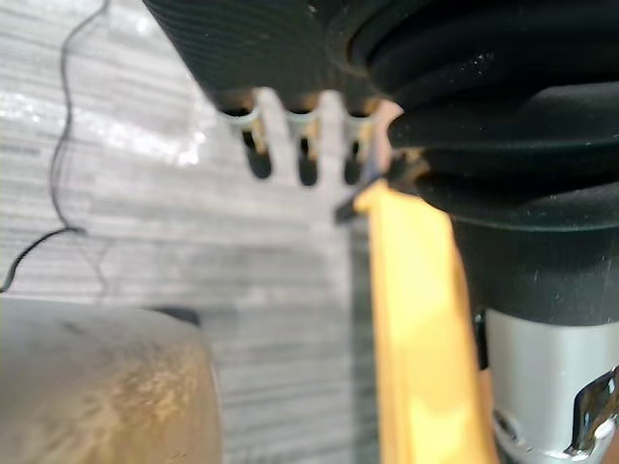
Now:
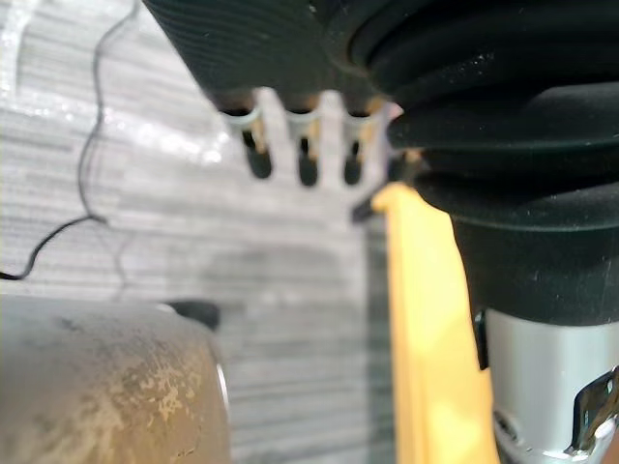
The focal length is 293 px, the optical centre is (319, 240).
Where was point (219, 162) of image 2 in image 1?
[195, 164]
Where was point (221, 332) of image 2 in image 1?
[205, 337]
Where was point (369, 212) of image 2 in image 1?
[353, 212]
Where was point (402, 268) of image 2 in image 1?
[385, 269]
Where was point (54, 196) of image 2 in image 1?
[21, 203]
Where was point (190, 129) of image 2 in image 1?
[165, 129]
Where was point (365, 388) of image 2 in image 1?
[350, 389]
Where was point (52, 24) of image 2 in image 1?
[17, 21]
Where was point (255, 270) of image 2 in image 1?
[237, 274]
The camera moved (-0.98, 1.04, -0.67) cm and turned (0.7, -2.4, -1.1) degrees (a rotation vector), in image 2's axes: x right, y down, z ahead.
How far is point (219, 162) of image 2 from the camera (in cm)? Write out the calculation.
Match in image 1: (195, 164)
Lens distortion: small
Corrected for the turn = (195, 164) rotated by (-0.7, 2.4, 1.1) degrees = (211, 167)
Disparity in x = 211 - 219 = -8 px, too small to triangulate
Estimated depth ≈ 60.7 cm
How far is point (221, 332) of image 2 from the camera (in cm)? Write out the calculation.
Match in image 1: (205, 337)
Lens distortion: small
Corrected for the turn = (205, 337) rotated by (-0.7, 2.4, 1.1) degrees = (217, 337)
Disparity in y = 337 - 332 = 5 px, too small to triangulate
Estimated depth ≈ 52.3 cm
